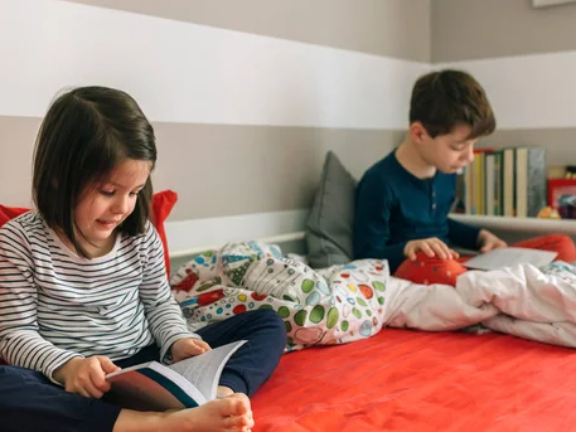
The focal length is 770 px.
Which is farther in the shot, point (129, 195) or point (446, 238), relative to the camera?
point (446, 238)

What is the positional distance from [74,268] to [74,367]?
23 cm

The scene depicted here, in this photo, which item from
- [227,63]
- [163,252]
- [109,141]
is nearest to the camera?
[109,141]

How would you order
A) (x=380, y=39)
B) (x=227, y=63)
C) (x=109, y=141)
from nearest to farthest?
1. (x=109, y=141)
2. (x=227, y=63)
3. (x=380, y=39)

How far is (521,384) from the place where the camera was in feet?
4.65

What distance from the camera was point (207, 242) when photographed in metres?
2.03

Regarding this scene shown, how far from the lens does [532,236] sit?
251 cm

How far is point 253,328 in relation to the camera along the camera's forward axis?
1501 mm

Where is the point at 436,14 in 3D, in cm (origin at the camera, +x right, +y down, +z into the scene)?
(53, -72, 280)

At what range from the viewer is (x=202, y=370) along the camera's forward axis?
1217mm

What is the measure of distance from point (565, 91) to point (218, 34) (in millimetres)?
1172

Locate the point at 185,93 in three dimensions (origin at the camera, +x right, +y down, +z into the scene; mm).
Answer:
(-258, -309, 1951)

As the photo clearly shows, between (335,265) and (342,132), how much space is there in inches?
21.0

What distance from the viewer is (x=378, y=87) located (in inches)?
103

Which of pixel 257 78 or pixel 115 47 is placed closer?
pixel 115 47

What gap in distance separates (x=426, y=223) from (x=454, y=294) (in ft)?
1.58

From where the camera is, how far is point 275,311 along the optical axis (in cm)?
160

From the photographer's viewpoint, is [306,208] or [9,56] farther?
[306,208]

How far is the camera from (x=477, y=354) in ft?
5.33

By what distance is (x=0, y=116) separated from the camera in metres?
1.57

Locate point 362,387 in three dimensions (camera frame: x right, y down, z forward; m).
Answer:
(0.14, 0.31, 1.42)

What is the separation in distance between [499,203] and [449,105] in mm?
526

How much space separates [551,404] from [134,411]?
686mm
